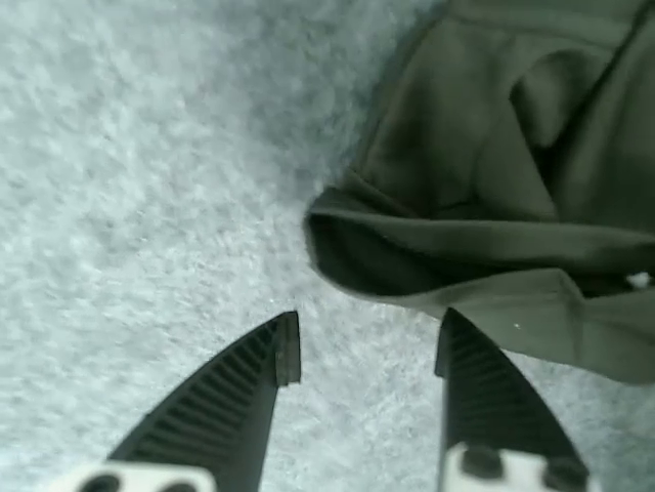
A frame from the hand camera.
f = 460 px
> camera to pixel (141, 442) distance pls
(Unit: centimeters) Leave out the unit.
8.3
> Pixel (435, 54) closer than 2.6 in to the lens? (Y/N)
N
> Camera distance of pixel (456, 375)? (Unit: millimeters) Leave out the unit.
102
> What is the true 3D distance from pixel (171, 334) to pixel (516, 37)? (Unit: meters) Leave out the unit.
0.154
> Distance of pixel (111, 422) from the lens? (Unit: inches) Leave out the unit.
7.7
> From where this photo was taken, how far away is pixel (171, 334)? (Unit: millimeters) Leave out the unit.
178
